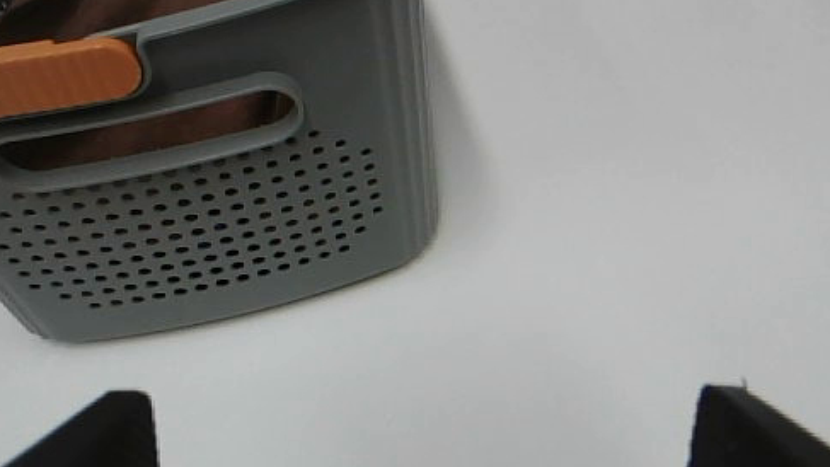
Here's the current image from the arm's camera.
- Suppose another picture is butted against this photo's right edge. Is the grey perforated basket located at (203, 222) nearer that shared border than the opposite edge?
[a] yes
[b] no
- [b] no
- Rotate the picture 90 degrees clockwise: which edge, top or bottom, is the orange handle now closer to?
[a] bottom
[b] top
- [b] top
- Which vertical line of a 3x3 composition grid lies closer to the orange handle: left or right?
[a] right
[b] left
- [b] left
